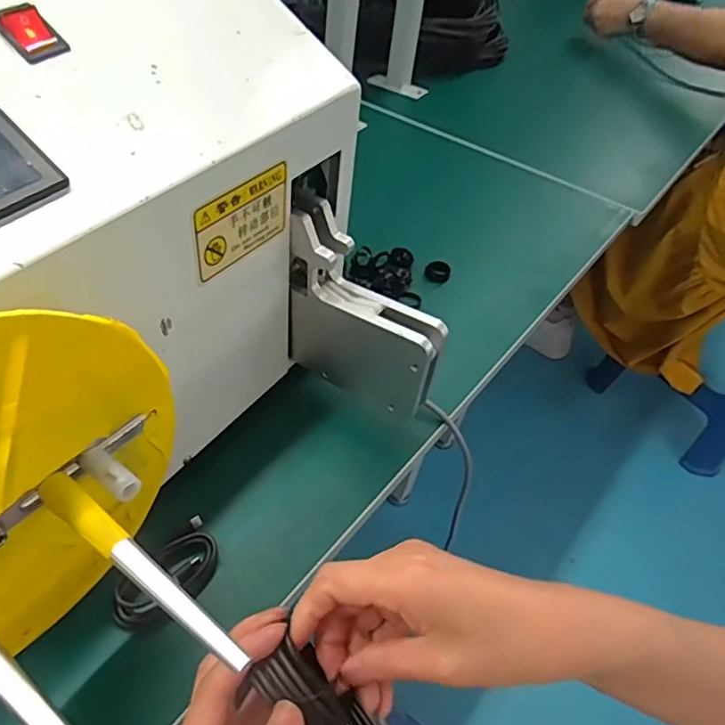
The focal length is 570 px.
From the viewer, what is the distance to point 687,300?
1.189 m

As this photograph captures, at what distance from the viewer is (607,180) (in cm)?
91.3

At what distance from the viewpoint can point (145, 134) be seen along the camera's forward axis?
0.960ft

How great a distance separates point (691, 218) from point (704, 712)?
103.5 centimetres

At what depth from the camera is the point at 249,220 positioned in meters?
0.353

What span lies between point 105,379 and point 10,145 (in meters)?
0.116

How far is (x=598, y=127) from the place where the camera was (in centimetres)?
96.6

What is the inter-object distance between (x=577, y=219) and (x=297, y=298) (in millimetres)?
468

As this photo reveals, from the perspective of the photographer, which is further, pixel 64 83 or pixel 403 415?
pixel 403 415

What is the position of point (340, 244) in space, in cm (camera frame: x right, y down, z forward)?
(-1.7, -8.2, 40.7)

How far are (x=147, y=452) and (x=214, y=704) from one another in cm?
12.6

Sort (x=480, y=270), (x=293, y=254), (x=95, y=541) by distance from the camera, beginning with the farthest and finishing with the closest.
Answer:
1. (x=480, y=270)
2. (x=293, y=254)
3. (x=95, y=541)

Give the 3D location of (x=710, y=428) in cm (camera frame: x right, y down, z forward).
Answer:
(79.2, 15.8, 137.2)

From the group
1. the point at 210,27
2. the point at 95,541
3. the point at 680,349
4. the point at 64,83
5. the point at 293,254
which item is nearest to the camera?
the point at 95,541

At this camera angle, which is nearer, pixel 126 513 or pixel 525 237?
pixel 126 513

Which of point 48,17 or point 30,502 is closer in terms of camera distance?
point 30,502

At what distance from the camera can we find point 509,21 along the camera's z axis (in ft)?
3.829

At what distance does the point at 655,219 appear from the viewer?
1.146 metres

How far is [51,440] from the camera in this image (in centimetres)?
22.8

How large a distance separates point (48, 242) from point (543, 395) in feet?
5.096

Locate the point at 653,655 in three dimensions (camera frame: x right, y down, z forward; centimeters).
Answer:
(13.2, 13.5, 26.3)

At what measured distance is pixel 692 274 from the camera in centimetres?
115.2

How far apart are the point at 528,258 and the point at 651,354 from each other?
0.765 m
